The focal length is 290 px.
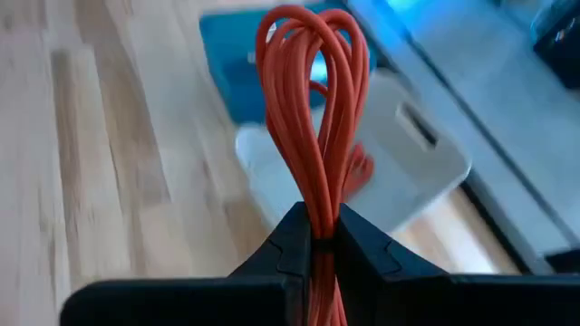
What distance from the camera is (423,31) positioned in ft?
6.796

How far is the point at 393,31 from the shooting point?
6.569ft

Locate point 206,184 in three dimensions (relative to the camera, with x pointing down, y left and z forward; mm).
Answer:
(21, 90, 296)

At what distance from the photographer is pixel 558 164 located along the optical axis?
1681 mm

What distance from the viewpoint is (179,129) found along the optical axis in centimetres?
32.1

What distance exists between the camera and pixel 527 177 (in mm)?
1582

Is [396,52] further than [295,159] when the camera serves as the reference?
Yes

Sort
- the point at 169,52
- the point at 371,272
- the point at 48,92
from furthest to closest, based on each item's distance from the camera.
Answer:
the point at 169,52
the point at 48,92
the point at 371,272

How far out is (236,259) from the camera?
266 millimetres

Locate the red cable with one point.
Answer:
(316, 109)

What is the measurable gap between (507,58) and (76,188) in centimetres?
265.9

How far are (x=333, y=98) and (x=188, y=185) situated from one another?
0.233 m

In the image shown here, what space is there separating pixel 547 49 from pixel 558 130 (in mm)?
779

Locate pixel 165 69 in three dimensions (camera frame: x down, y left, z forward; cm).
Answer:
(-11.6, 16.0, 35.8)

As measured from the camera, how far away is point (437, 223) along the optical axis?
1.078 feet

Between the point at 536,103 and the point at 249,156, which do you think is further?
the point at 536,103

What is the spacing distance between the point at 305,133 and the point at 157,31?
0.387 meters

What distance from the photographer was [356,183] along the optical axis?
315 millimetres
